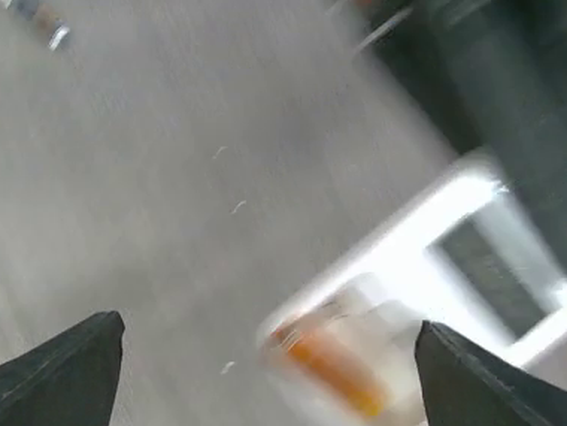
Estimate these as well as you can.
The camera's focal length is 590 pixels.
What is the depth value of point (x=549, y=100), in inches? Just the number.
5.2
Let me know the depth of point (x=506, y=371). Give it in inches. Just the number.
4.1
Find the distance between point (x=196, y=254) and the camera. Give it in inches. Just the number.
13.3
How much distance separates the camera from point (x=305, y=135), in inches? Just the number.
14.7
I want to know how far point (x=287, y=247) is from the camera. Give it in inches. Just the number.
14.0
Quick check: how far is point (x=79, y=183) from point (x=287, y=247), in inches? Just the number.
4.9
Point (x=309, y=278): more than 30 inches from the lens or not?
no
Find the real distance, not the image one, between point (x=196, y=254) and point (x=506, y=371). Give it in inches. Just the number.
9.9
